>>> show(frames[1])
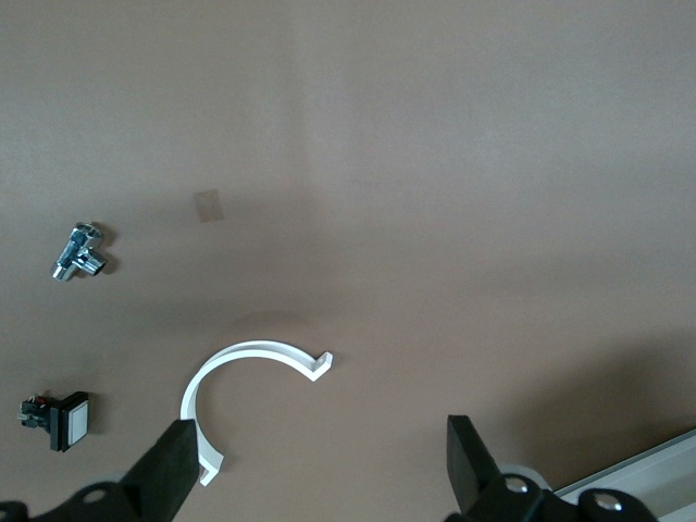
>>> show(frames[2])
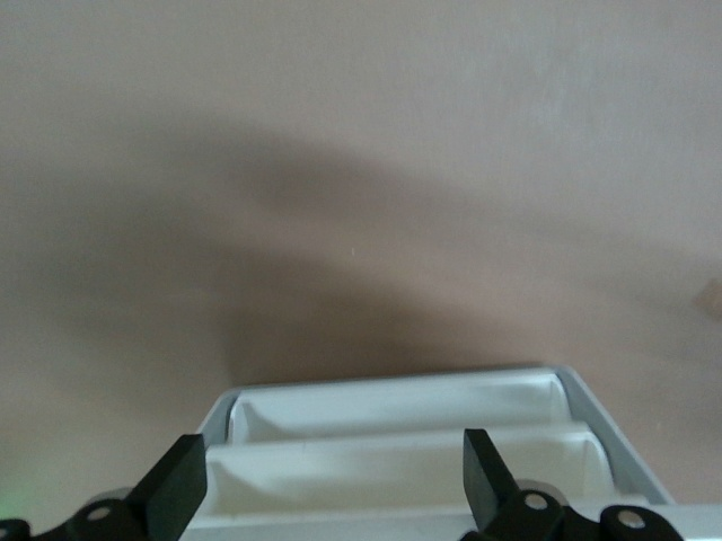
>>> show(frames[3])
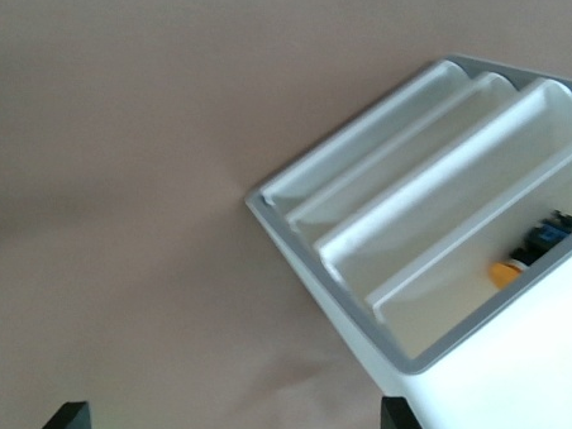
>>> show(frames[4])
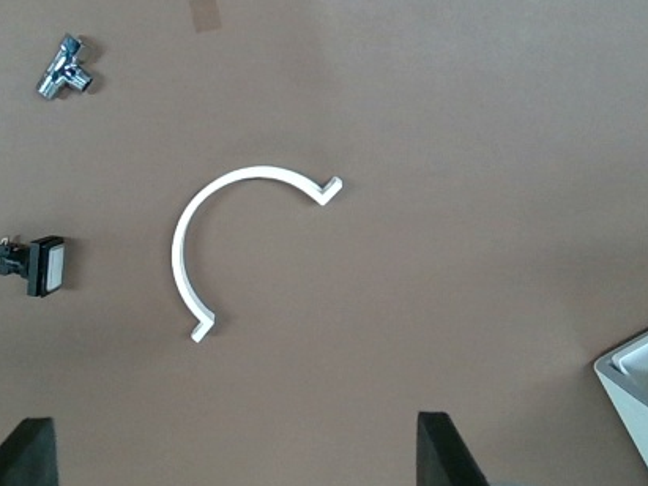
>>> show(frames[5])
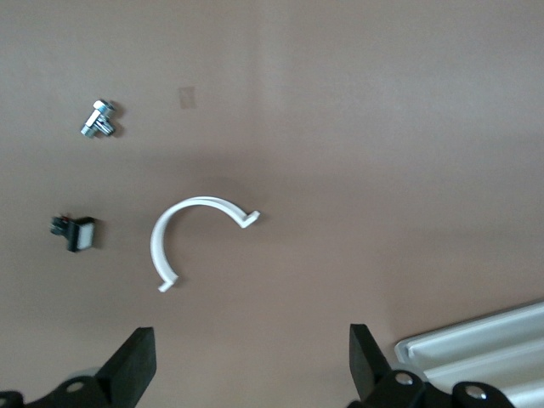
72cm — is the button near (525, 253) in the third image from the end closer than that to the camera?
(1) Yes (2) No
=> (1) Yes
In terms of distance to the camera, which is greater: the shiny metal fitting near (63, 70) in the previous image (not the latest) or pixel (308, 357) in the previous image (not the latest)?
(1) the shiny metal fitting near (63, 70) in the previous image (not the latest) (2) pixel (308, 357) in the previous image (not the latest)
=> (2) pixel (308, 357) in the previous image (not the latest)
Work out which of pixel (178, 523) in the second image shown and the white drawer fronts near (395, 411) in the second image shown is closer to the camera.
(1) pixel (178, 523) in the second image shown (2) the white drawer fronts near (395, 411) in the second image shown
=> (1) pixel (178, 523) in the second image shown
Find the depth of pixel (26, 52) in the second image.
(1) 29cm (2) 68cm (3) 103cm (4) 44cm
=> (1) 29cm
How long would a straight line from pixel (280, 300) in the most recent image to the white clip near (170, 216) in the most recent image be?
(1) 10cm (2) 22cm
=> (2) 22cm
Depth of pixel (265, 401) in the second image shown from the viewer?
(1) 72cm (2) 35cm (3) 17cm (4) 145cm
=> (2) 35cm
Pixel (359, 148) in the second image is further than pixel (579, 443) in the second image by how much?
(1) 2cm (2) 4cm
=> (2) 4cm
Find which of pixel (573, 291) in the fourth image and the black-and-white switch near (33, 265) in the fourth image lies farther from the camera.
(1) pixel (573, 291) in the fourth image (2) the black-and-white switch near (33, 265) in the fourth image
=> (1) pixel (573, 291) in the fourth image
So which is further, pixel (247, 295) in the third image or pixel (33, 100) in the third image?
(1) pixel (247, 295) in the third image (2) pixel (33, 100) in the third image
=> (1) pixel (247, 295) in the third image
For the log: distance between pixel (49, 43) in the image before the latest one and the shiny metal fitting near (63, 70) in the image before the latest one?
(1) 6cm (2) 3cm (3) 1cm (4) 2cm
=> (2) 3cm
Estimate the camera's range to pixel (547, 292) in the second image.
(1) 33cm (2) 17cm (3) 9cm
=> (1) 33cm
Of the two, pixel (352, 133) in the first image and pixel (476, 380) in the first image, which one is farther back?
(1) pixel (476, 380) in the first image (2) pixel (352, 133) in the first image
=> (1) pixel (476, 380) in the first image
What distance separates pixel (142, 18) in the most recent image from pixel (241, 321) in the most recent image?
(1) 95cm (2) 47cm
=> (2) 47cm
